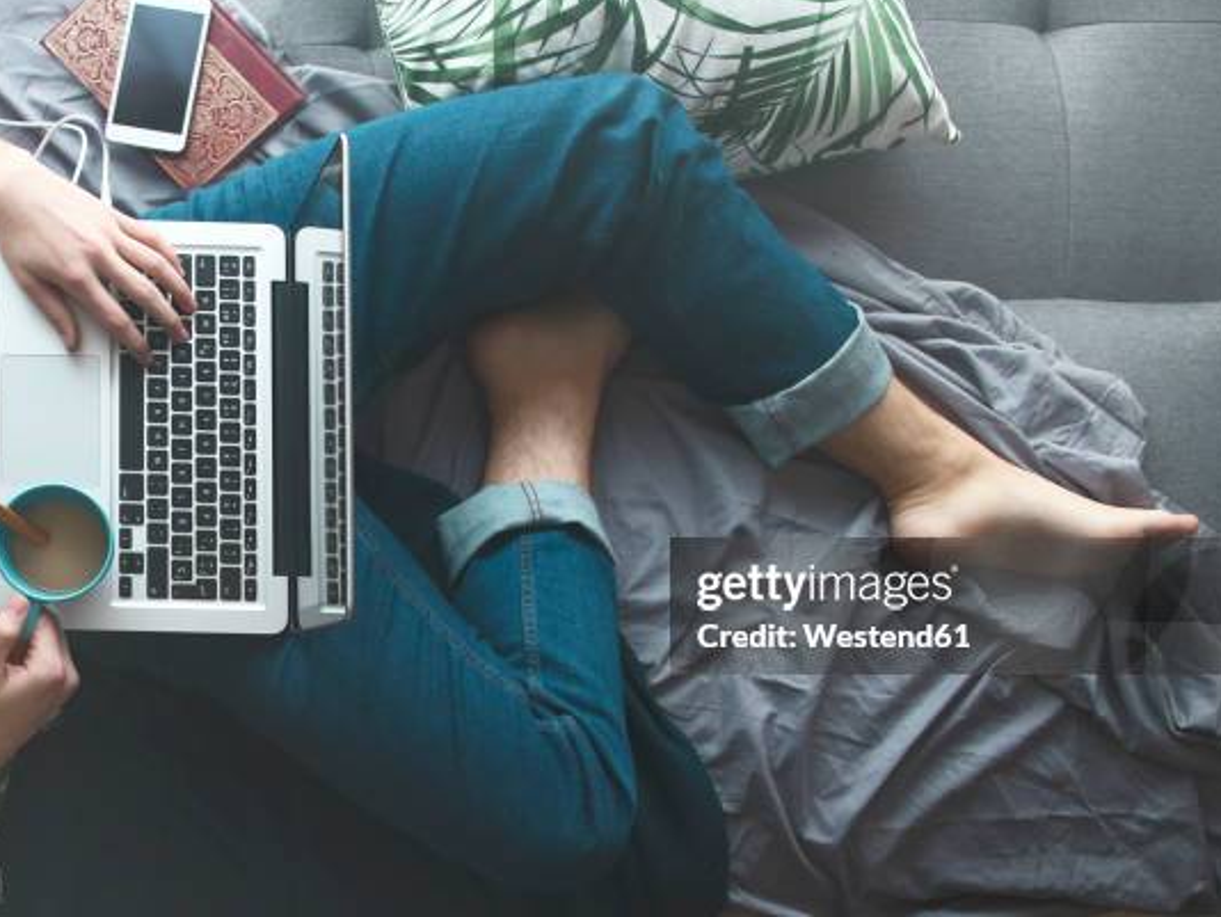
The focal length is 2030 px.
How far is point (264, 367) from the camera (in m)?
1.508
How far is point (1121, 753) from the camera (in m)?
1.625
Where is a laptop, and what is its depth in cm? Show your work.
Location: (202, 433)
Endpoints: (156, 630), (344, 136)
Span in pixels = sqrt((344 - 156)^2 + (630 - 136)^2) = 529 px
Actual span: about 39.0 cm
Depth = focal length * actual span / span in pixels = 2030 * 39.0 / 529 = 149.7 cm
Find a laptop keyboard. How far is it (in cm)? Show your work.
Location: (195, 444)
Endpoints: (177, 595), (213, 257)
Span in pixels = sqrt((213 - 177)^2 + (595 - 257)^2) = 340 px
Actual span: about 25.2 cm
Depth = focal length * actual span / span in pixels = 2030 * 25.2 / 340 = 150.5 cm
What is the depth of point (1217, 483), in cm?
169.2
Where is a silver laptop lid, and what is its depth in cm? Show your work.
Location: (323, 435)
Endpoints: (328, 623), (341, 133)
Span in pixels = sqrt((341 - 328)^2 + (623 - 133)^2) = 490 px
Actual span: about 36.1 cm
Depth = focal length * actual span / span in pixels = 2030 * 36.1 / 490 = 149.6 cm
